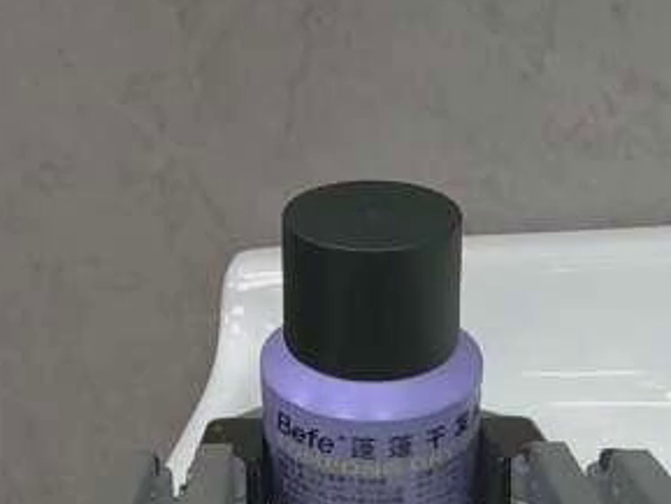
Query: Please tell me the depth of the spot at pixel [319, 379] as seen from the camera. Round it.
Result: 17 cm
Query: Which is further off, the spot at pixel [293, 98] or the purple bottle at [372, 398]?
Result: the spot at pixel [293, 98]
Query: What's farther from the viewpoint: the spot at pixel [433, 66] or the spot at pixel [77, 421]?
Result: the spot at pixel [77, 421]
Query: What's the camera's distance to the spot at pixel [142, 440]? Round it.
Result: 39 cm
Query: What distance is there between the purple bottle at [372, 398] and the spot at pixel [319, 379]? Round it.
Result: 1 cm
